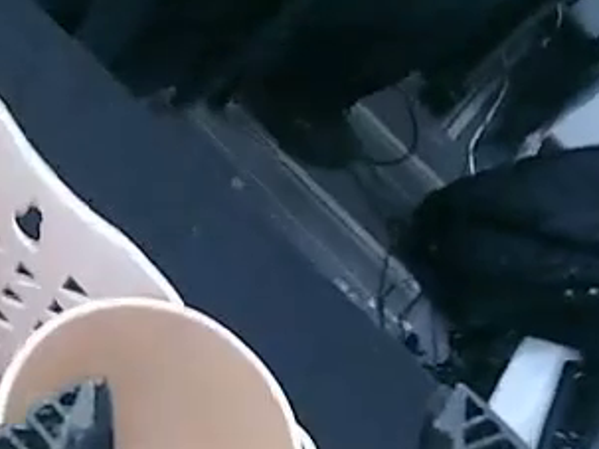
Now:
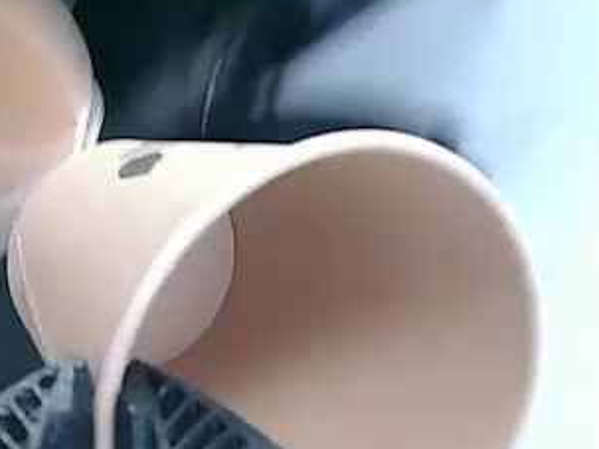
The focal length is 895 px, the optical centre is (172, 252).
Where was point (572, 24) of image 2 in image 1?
out of view
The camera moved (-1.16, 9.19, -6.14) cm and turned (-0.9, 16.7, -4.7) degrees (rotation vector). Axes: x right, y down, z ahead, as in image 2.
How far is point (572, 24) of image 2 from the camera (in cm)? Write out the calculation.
Match in image 1: out of view, so can't triangulate
Depth ≈ 112.7 cm
